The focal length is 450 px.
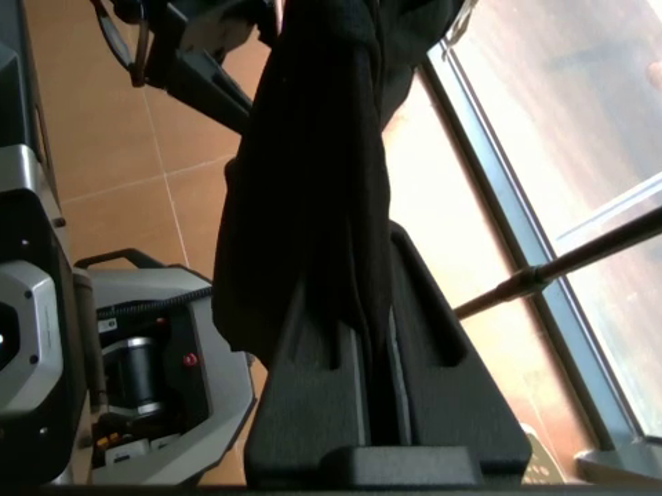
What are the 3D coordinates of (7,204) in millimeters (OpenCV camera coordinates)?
(-315, -42, 425)

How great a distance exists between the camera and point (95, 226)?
1.24 metres

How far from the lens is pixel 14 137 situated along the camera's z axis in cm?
43.6

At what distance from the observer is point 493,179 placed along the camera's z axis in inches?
54.19

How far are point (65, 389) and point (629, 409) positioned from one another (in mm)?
1425

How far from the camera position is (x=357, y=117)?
0.10m

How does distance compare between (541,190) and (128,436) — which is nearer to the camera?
(128,436)

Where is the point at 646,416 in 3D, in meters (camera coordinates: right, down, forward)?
(0.892, 0.479, 1.256)

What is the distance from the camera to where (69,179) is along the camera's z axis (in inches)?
49.94

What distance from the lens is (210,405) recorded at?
0.96 meters

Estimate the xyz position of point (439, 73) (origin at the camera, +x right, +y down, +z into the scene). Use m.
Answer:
(0.362, -0.583, 1.490)

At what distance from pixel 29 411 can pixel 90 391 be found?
0.10 meters

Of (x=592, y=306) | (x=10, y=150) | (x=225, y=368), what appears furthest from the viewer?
(x=592, y=306)

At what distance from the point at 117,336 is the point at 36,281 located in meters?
0.64

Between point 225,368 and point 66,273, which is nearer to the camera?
point 66,273

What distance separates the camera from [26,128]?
0.44 meters

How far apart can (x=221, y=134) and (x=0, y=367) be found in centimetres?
108.5

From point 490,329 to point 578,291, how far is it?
1.157ft

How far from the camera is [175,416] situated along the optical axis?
0.99 metres

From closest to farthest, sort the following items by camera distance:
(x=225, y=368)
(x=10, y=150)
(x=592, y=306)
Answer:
(x=10, y=150) → (x=225, y=368) → (x=592, y=306)

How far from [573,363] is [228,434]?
0.98 metres

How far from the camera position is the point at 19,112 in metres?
0.44
